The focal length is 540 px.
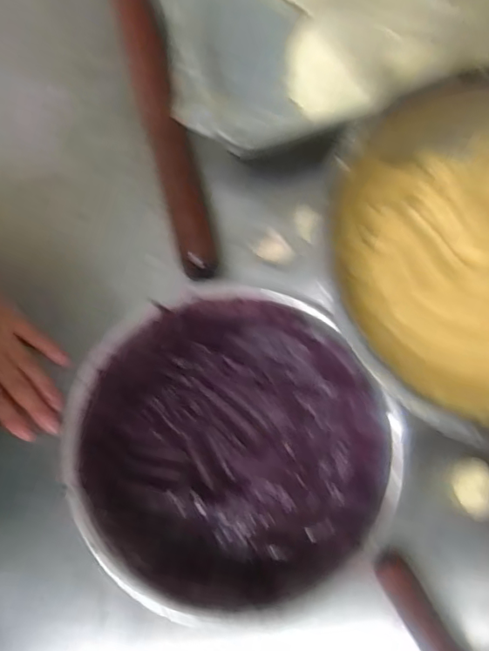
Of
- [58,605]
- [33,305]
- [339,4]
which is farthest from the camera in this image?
[339,4]

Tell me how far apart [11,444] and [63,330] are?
11.2cm

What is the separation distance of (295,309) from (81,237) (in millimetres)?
235

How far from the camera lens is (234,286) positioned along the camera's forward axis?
1.438ft

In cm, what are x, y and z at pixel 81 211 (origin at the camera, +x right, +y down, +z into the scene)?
(-16.1, -10.8, 54.2)

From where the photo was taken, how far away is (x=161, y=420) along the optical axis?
0.46m

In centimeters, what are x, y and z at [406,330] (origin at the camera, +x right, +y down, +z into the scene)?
(14.7, 0.7, 49.0)

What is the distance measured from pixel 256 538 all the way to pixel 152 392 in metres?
0.15

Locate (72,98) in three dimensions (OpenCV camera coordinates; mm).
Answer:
(-177, -230, 578)

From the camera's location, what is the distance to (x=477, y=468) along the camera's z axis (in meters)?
0.46

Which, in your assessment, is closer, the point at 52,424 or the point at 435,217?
the point at 52,424

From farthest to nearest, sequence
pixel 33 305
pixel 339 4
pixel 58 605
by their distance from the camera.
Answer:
pixel 339 4, pixel 33 305, pixel 58 605

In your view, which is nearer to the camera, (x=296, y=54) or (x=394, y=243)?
(x=394, y=243)

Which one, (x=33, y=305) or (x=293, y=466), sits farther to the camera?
(x=33, y=305)

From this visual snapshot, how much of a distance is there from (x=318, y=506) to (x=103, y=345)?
0.22m

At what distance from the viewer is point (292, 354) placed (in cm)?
46.9

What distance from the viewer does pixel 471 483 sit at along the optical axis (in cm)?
45.6

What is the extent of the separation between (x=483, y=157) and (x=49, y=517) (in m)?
0.52

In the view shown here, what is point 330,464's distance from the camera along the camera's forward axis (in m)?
0.45

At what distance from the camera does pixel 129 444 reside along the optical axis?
17.67 inches

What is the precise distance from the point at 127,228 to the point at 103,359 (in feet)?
0.55

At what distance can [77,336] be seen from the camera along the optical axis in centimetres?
49.7

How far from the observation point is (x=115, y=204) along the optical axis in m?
0.54
